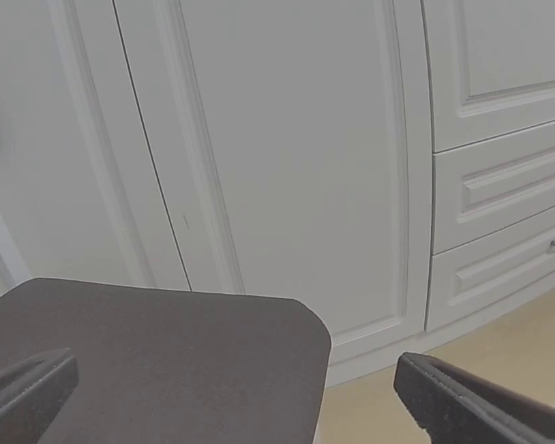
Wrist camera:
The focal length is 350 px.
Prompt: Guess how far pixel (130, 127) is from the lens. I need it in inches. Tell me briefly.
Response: Pixel (130, 127) lies at roughly 15 inches from the camera.

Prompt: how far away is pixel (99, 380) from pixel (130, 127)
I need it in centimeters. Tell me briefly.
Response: Pixel (130, 127) and pixel (99, 380) sit about 29 centimeters from each other.

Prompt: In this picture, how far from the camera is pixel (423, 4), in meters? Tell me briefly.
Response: In this image, the depth of pixel (423, 4) is roughly 0.42 meters.

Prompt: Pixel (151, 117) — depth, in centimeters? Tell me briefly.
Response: The distance from the camera to pixel (151, 117) is 39 centimeters.

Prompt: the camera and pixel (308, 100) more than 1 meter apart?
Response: nope

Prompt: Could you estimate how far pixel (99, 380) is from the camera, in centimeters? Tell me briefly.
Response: Pixel (99, 380) lies at roughly 23 centimeters from the camera.

